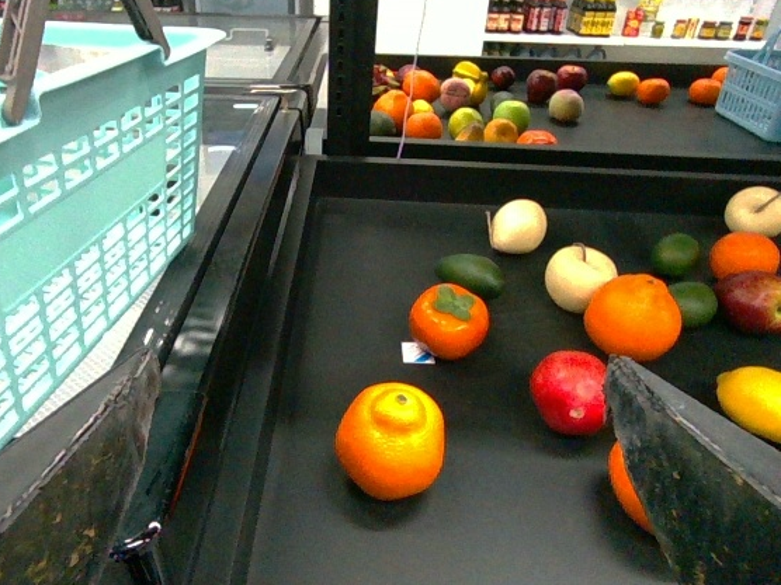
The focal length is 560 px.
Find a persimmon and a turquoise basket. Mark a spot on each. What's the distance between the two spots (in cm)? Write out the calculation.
Persimmon: at (451, 319), depth ≈ 59.7 cm
Turquoise basket: at (24, 234), depth ≈ 28.8 cm
Offset across the image ≈ 29.7 cm
Depth offset = 59.7 - 28.8 = 30.9 cm
Straight-line distance = sqrt(offset across the image^2 + depth offset^2) = sqrt(29.7^2 + 30.9^2) = 42.9 cm
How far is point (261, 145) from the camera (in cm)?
74.0
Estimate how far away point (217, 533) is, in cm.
35.9
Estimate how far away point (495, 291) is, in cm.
70.1
